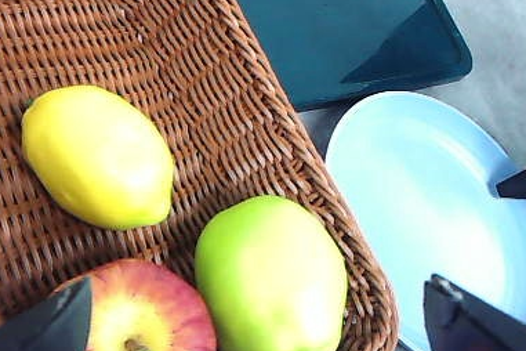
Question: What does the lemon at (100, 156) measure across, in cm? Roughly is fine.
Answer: My estimate is 7 centimeters.

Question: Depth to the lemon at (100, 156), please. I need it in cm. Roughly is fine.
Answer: That's 27 centimeters.

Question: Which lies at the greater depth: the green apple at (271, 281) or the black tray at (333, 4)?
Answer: The black tray is more distant.

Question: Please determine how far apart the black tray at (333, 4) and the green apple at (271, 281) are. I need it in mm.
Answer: 292 millimeters or so.

